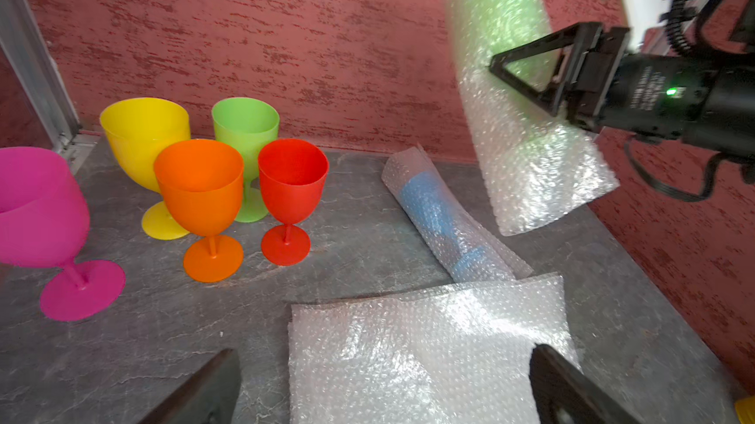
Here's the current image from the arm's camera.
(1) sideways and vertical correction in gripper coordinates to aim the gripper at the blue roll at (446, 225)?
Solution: Right: 10.5 cm, down: 18.4 cm.
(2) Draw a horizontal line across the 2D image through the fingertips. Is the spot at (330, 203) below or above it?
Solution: Above.
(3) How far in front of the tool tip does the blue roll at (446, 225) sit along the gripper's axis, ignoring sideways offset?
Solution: 36.4 cm.
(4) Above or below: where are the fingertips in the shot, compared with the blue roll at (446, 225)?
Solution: Below.
